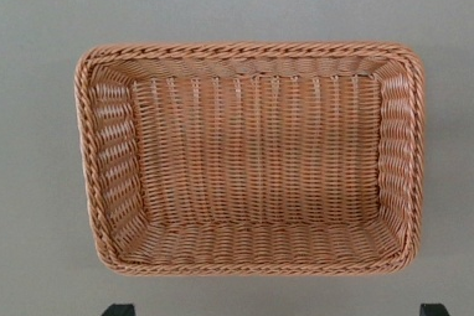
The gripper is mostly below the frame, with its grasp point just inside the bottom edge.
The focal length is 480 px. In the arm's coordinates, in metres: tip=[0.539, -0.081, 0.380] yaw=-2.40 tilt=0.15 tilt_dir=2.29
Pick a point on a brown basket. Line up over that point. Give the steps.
Brown basket: at (237, 158)
Where the gripper would land: (300, 108)
Offset right in the picture ~ -0.072 m
Offset up in the picture ~ -0.055 m
Picture right, in the arm's axes = (cos(yaw), sin(yaw)) = (cos(-2.40), sin(-2.40)) = (-0.737, -0.675)
Picture up, in the arm's axes = (-sin(yaw), cos(yaw)) = (0.675, -0.737)
Move = offset right * picture right + offset up * picture up = -0.072 * (-0.737, -0.675) + (-0.055) * (0.675, -0.737) = (0.016, 0.089) m
Goal = tip + move = (0.539, -0.081) + (0.016, 0.089) = (0.555, 0.008) m
Length of the move = sqrt(0.016**2 + 0.089**2) = 0.090 m
Lined up to begin with (within 0.02 m)? 0.090 >= 0.02, so no
